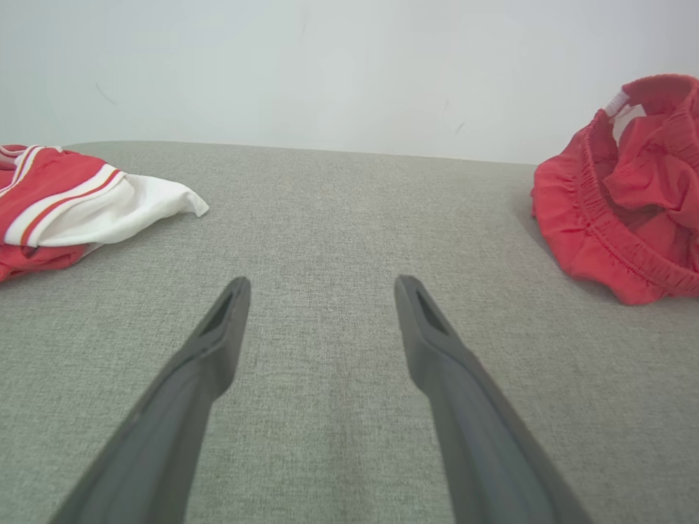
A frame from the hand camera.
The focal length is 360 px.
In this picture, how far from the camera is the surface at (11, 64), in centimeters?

52.8 cm

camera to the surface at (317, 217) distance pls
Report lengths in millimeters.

303 mm

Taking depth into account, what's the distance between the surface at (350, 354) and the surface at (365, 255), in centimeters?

8.9 cm

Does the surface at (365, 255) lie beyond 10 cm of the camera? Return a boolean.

true

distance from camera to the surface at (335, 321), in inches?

8.5 in

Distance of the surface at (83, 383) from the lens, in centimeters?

16.6 cm

